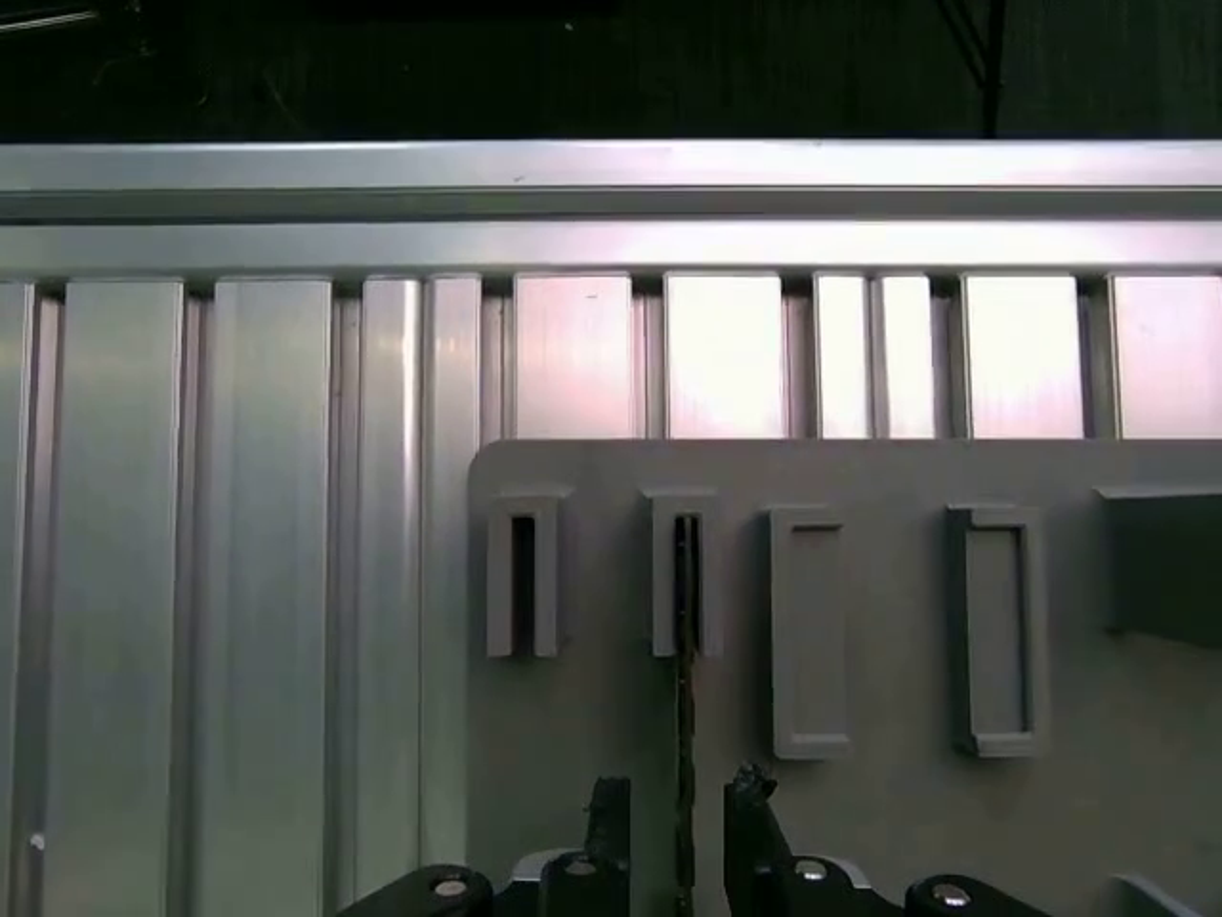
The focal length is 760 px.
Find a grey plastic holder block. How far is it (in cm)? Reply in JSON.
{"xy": [804, 545], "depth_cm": 18.1}
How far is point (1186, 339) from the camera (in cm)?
20.0
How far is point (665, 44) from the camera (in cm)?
100.1
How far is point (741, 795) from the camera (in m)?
0.143
